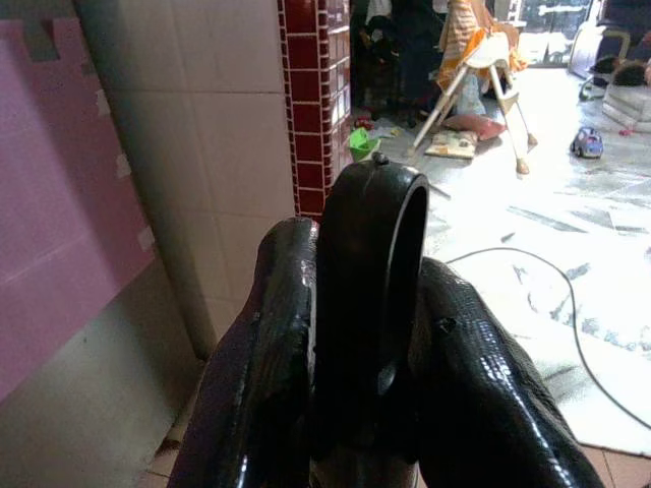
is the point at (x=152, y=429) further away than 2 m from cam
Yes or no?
No
